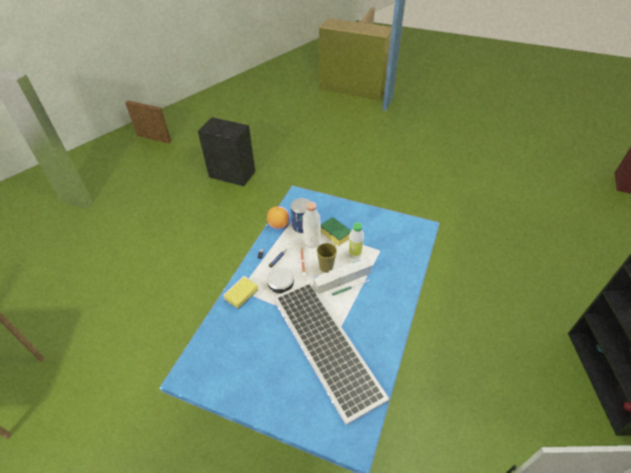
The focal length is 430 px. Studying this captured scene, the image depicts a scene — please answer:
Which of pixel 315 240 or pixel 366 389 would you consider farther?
pixel 315 240

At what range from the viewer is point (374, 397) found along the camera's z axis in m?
1.12

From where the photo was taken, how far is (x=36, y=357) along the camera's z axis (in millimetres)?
2207

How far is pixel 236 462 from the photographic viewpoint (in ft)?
6.25

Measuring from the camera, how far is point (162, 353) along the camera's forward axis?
89.32 inches

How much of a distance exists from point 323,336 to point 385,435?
1.00 m

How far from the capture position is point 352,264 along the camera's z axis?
138.4cm

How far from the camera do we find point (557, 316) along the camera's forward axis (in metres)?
2.39

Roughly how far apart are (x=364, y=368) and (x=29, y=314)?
2154 millimetres

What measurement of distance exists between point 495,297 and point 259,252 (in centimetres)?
161.4

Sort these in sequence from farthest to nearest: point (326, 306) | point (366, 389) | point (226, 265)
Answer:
point (226, 265) → point (326, 306) → point (366, 389)

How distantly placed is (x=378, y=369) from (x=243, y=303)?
0.45m

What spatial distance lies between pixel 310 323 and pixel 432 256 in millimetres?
1613

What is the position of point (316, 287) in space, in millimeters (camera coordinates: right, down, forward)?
(5, 157, 1344)

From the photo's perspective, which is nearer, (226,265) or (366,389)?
(366,389)

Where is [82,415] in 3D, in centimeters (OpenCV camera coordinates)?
(-110.2, 84.6, 205.3)

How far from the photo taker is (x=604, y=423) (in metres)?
2.00

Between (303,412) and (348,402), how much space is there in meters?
0.12

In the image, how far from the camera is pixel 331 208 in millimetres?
1630

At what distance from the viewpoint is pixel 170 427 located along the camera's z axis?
6.600 feet

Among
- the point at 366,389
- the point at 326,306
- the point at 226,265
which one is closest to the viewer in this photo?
the point at 366,389

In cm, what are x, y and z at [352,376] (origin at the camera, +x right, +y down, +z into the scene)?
(9.9, 37.5, 115.8)
